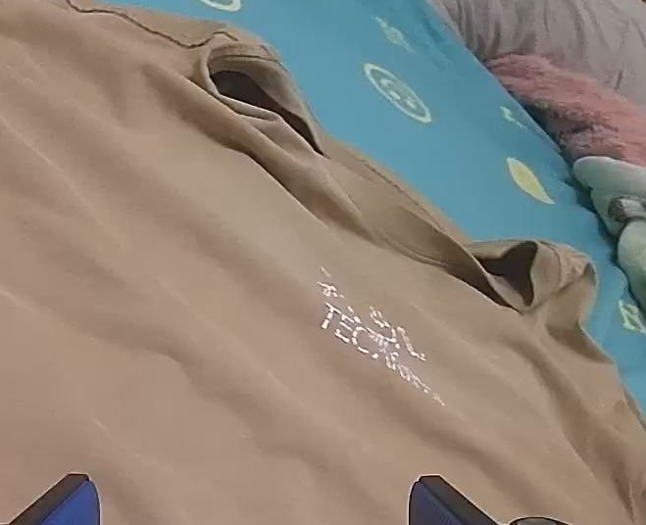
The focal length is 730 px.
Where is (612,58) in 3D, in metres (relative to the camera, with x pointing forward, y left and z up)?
(1.048, -0.454, 0.322)

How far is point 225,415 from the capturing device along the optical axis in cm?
23.4

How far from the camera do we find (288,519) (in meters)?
0.22

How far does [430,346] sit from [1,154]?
190 millimetres

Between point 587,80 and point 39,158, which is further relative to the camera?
point 587,80

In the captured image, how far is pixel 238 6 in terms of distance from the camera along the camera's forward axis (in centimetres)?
55.5

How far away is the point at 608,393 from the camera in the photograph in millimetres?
399

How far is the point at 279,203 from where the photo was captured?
315mm

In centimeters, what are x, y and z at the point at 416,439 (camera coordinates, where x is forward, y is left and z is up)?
(27.8, -3.7, -6.8)

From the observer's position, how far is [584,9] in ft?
3.31

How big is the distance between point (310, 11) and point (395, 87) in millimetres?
114

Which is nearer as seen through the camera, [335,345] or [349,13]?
[335,345]

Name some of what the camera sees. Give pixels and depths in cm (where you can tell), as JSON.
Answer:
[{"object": "tan T-shirt", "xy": [17, 299], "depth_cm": 21.4}, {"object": "bed", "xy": [330, 24]}]

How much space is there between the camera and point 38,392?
19.7cm

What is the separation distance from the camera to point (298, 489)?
0.764ft

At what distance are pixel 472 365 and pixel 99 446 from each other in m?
0.18

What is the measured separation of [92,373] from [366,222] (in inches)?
7.13

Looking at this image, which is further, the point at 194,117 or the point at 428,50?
the point at 428,50
